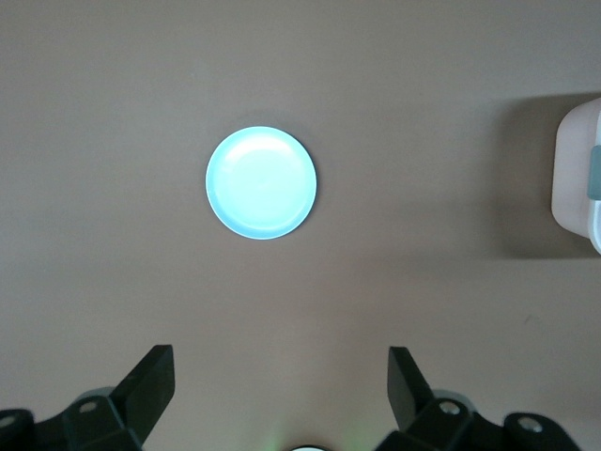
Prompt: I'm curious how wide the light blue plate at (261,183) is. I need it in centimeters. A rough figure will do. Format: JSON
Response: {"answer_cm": 19}

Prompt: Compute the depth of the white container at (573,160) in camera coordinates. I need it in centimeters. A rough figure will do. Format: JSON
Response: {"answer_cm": 50}

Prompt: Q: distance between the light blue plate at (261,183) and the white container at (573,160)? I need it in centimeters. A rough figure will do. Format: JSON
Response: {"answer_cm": 46}

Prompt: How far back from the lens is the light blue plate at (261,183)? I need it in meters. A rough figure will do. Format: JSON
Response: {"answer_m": 0.61}

